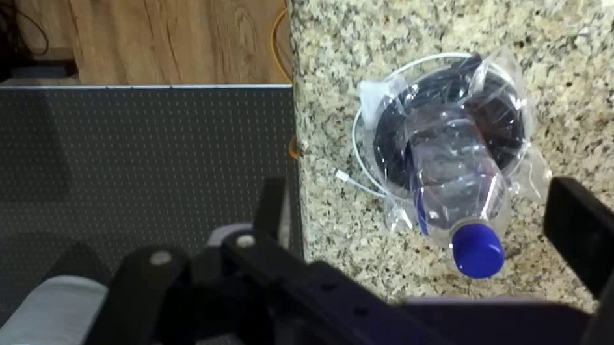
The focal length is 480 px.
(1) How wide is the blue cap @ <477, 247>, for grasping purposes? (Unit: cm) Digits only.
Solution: 3.0
